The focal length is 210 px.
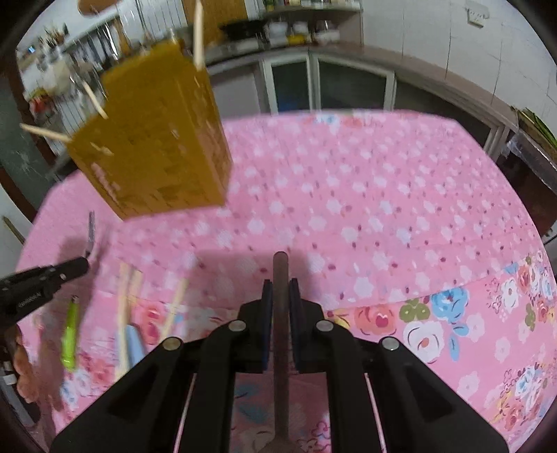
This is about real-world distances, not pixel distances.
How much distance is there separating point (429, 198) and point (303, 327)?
197mm

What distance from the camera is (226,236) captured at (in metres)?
0.184

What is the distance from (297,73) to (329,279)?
4.067 feet

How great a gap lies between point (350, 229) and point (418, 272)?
0.070m

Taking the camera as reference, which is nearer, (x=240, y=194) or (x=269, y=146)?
(x=240, y=194)

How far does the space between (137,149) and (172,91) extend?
0.209ft

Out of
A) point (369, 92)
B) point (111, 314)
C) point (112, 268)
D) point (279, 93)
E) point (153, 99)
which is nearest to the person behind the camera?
point (153, 99)

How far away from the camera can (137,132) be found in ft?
0.437

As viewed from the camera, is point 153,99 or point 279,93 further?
point 279,93

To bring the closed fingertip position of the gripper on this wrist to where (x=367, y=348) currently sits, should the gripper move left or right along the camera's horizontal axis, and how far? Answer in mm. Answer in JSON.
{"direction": "right", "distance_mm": 33}

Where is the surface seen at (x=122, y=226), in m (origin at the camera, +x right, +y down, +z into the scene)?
(-0.193, -0.003, 0.212)

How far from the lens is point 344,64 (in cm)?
79.6

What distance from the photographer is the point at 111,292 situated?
161 millimetres

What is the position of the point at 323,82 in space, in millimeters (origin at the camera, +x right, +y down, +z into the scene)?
(256, -844, 1014)

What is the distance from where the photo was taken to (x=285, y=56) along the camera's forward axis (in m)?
0.869

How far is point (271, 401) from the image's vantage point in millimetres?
106

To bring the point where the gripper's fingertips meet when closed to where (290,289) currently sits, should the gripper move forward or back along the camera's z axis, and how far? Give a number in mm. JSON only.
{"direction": "back", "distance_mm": 23}

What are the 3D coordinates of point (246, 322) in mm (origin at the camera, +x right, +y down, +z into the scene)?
(-13, 39, 82)

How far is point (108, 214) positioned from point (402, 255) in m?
0.350

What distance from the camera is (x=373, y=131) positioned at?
26.2cm

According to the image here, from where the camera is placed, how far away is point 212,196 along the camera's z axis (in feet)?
0.650

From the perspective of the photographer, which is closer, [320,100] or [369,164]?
[369,164]

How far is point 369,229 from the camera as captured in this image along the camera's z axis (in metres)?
0.172

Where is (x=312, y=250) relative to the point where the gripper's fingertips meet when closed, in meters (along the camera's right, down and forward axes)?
(0.025, -0.020, 0.038)

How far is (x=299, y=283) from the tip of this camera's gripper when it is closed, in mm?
27

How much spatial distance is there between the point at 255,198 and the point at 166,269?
0.108 meters

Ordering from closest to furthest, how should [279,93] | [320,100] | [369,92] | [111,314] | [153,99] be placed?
[153,99], [111,314], [369,92], [279,93], [320,100]
